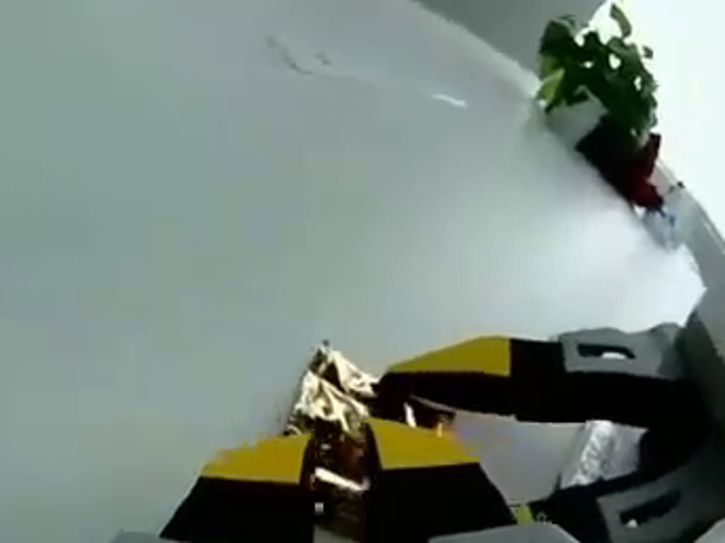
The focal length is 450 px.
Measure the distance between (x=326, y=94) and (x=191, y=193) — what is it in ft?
0.57

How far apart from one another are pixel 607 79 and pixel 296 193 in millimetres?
918

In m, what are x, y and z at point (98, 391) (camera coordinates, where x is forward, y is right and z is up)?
(0.106, -0.072, -0.036)

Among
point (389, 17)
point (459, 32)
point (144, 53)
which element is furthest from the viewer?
point (459, 32)

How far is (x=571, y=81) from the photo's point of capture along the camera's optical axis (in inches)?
34.10

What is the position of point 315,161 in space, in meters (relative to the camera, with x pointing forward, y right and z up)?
(0.244, -0.026, 0.061)

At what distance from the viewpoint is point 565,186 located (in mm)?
594

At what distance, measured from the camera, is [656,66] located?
1881 millimetres

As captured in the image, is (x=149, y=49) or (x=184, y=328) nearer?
(x=184, y=328)

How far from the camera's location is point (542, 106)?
3.572ft

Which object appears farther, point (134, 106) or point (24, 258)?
point (134, 106)

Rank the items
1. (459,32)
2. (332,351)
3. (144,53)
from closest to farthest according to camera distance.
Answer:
(332,351)
(144,53)
(459,32)

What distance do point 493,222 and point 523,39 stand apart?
2.50 metres

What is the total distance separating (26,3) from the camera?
0.567ft

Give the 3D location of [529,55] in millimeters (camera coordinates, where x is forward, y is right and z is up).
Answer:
(2289, 1013, 1232)

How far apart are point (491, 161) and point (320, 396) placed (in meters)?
0.36

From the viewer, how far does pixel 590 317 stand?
34.0 centimetres

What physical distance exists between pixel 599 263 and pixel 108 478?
19.46 inches

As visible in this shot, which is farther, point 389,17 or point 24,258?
point 389,17

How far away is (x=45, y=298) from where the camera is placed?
11.0 centimetres

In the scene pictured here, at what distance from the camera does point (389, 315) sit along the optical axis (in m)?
0.20

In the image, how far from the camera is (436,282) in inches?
9.35

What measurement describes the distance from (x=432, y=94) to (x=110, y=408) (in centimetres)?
46.9
